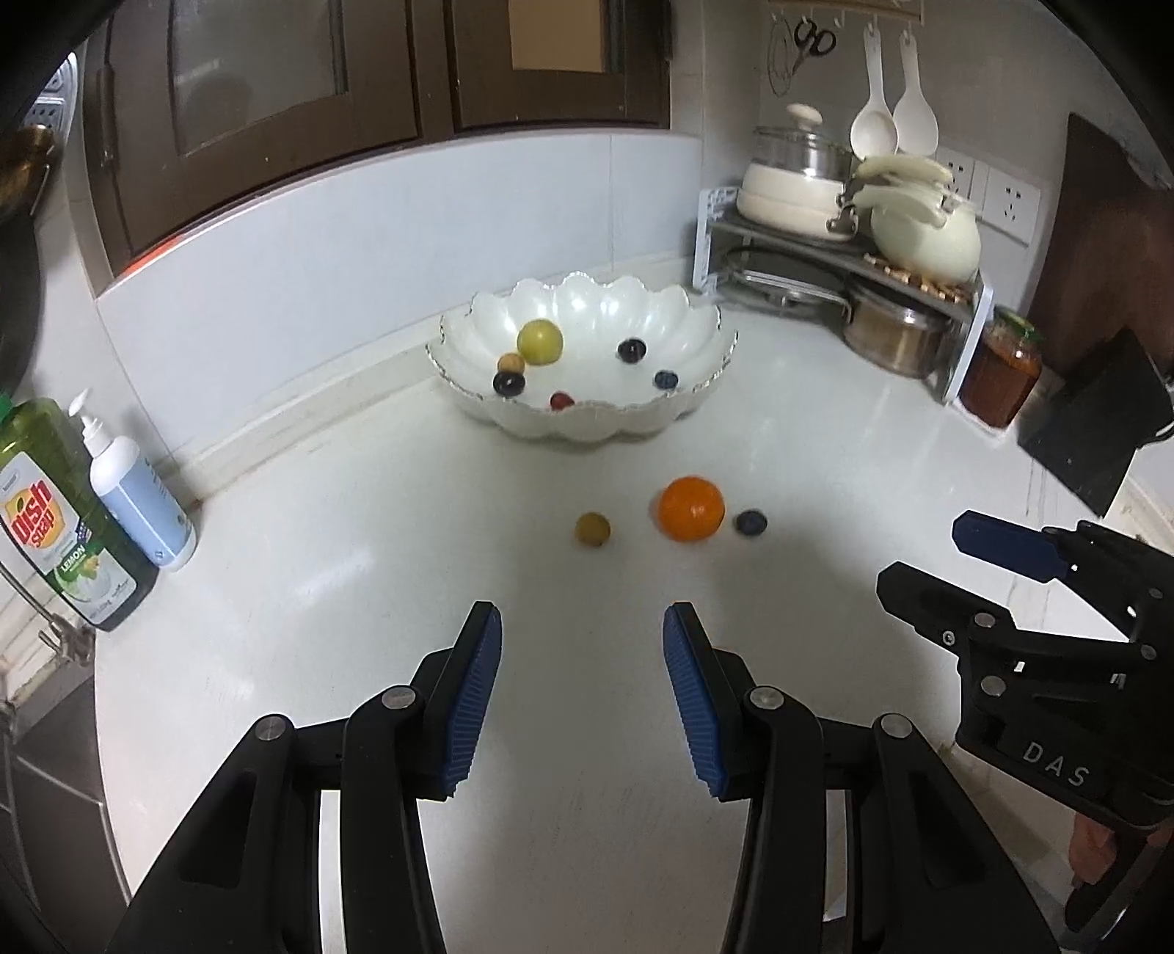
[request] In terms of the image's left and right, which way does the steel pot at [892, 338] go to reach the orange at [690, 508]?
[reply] left
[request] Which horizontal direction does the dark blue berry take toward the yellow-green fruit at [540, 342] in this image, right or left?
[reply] left
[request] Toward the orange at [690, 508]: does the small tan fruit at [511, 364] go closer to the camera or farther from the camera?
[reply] closer
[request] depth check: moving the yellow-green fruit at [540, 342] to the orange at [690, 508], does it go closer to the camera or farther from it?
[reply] closer
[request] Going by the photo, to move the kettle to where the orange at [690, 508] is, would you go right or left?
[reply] left
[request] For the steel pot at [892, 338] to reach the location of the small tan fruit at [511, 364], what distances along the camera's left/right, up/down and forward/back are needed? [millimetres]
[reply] left: 462 millimeters, down: 69 millimeters and back: 15 millimeters
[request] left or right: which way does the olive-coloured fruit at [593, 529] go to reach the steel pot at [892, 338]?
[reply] right
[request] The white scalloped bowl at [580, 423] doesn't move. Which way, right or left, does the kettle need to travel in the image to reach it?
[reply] left
